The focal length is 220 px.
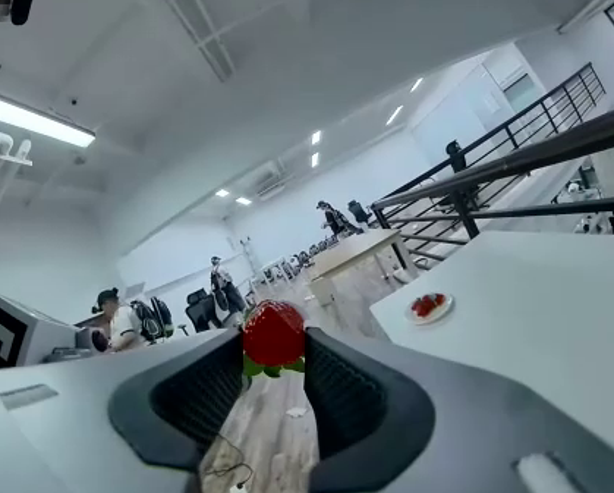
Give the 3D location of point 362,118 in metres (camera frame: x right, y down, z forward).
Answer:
(1.472, -3.161, 4.942)

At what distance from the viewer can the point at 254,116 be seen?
240.0 cm

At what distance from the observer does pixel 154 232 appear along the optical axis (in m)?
2.636

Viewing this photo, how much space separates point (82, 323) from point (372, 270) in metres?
4.177

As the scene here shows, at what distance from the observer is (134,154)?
2341 millimetres

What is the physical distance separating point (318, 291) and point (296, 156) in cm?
322.1

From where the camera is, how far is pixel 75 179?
1994mm

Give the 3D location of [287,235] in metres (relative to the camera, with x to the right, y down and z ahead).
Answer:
(-0.451, -0.260, 5.226)

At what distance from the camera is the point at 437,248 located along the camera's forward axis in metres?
2.716

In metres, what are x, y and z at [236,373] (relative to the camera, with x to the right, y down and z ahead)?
(-0.033, 0.063, 0.098)

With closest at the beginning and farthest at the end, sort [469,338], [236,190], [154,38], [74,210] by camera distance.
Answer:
[469,338], [154,38], [74,210], [236,190]

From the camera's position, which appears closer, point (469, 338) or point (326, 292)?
point (469, 338)

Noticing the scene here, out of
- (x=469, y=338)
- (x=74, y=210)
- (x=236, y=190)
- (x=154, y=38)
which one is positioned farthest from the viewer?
(x=236, y=190)

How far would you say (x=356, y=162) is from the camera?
508.4 cm

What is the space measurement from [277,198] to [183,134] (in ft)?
9.396

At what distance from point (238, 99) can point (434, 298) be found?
2.935 m

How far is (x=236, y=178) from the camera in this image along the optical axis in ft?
8.451

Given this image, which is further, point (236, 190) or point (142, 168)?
point (236, 190)

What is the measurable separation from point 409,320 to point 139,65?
9.702 ft

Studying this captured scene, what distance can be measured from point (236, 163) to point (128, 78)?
159.9 cm

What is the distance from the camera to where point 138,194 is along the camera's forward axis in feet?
8.244

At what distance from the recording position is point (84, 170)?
201.9 centimetres

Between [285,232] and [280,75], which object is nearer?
[280,75]
